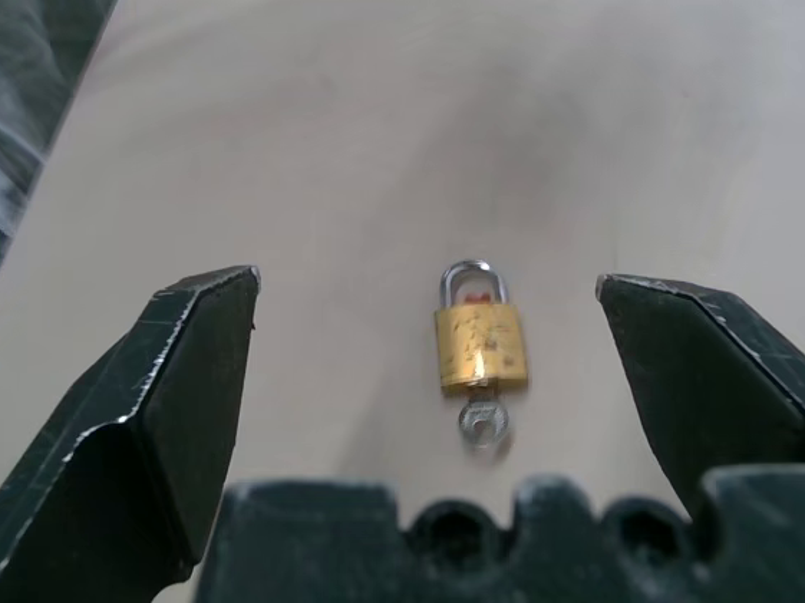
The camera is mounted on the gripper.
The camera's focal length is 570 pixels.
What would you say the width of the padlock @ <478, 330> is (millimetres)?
22 mm
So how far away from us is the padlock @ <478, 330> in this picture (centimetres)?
14.5 cm
